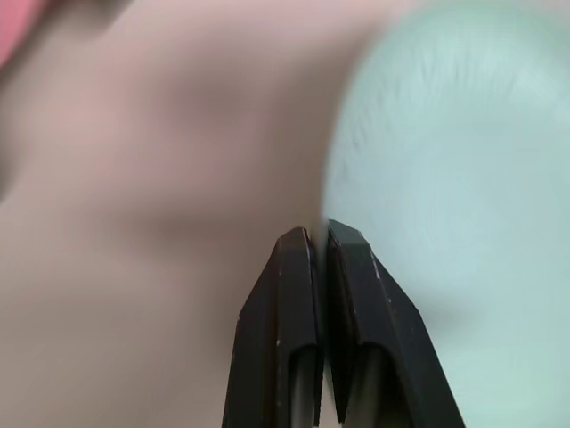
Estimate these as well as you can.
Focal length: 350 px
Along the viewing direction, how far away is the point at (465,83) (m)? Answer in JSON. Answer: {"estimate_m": 0.142}
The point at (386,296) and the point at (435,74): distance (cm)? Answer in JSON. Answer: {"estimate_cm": 10.4}
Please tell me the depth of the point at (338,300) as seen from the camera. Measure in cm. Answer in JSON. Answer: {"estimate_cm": 6.9}
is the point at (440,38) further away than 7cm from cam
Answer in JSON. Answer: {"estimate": true}
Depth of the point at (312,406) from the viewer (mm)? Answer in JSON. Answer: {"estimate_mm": 62}
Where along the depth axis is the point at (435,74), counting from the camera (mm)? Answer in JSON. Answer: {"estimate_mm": 134}
